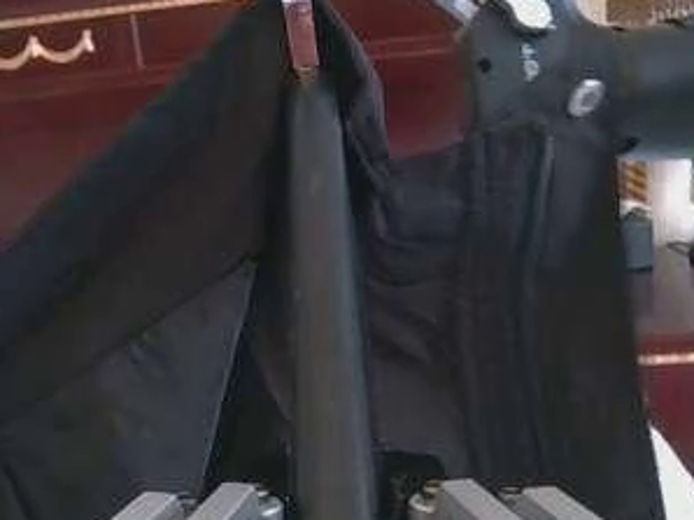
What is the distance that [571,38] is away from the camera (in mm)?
331

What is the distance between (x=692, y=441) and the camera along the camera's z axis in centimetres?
132.8

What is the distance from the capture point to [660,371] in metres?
1.294

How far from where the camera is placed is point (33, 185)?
5.972 feet

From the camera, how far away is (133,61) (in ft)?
5.681

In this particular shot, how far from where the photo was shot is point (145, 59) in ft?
5.672

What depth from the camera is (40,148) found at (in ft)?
5.899
